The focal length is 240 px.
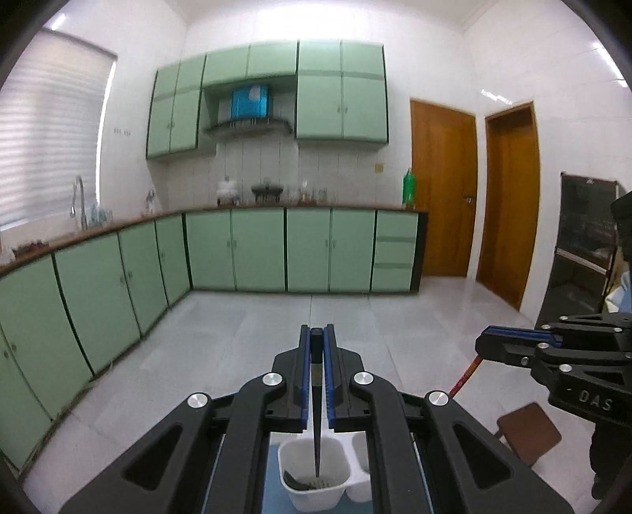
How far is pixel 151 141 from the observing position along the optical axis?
1.73 m

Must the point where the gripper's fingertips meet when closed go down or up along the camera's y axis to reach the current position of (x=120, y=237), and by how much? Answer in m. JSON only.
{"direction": "up", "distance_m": 0.220}

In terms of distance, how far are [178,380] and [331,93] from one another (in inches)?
89.93

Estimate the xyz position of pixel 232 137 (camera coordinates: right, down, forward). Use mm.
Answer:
(-810, -1283, 2019)

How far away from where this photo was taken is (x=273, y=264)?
200.8 centimetres

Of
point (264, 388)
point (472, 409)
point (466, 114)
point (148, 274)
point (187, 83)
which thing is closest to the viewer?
point (264, 388)

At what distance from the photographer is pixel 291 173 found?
226.3 centimetres

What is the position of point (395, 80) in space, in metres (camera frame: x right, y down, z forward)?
(0.847, -2.011, 1.897)

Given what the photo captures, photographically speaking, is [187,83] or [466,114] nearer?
[187,83]

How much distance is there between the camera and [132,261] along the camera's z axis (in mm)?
1210

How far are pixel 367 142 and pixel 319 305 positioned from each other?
1.41 metres

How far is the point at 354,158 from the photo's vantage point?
2.21m

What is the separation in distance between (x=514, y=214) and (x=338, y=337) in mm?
2238

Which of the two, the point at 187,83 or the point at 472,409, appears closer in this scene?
the point at 472,409

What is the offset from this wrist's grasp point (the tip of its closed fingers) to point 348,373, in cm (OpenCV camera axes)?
(1.2, 0.4, -4.6)

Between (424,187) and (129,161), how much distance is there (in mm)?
2951

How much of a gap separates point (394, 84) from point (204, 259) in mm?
2611

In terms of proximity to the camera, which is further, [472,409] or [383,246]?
[383,246]

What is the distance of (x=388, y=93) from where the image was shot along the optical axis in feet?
6.42

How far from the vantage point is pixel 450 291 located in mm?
2174

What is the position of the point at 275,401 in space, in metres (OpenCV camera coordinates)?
(-0.014, 0.044, 0.072)

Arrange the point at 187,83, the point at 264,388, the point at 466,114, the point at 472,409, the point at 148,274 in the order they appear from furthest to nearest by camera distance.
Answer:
the point at 466,114 → the point at 187,83 → the point at 148,274 → the point at 472,409 → the point at 264,388

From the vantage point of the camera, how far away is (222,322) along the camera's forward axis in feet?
5.28

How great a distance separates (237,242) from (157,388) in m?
1.33

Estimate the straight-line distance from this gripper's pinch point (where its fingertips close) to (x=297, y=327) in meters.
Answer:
1.52

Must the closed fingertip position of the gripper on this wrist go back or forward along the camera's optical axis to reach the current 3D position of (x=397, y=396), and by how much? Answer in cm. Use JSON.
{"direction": "back", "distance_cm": 6.5}

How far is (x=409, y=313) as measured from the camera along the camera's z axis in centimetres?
177.3
